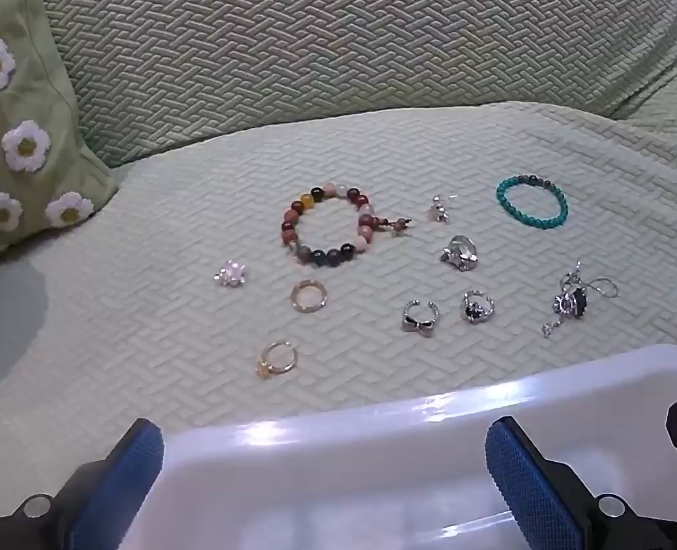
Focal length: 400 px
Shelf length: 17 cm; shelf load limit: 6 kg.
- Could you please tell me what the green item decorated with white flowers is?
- It is a cushion.
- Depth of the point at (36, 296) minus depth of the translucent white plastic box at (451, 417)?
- I'd say 12.7 cm.
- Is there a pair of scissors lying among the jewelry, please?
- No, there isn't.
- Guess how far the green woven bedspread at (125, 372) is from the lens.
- The camera is 23.2 cm from the green woven bedspread at (125, 372).
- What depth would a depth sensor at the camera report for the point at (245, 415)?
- That's 21.2 cm.
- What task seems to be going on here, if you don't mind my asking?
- It looks like pieces of jewelry are being picked up and put into the white container.
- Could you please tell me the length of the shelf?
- The shelf is 17 cm long.
